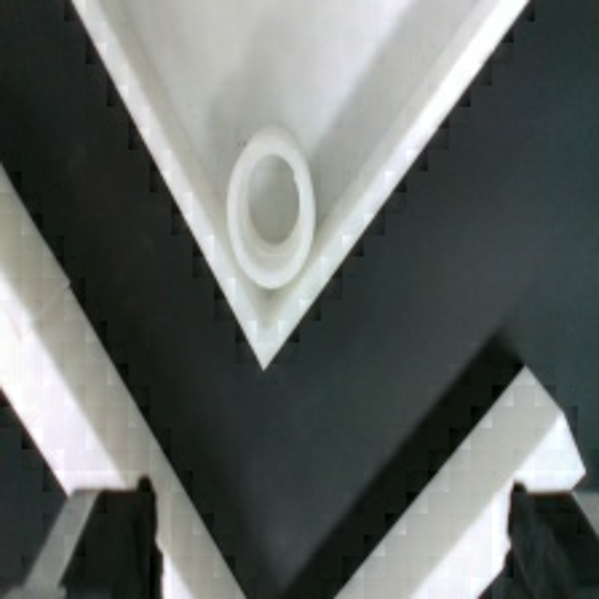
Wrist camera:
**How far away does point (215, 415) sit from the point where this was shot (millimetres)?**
200 millimetres

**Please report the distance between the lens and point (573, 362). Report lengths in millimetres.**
205 millimetres

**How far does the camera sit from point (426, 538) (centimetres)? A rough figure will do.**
19 centimetres

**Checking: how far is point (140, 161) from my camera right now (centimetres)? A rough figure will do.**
18 centimetres

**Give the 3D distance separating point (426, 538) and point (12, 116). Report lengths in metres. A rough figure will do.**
0.21 metres

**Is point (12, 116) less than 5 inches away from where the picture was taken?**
no

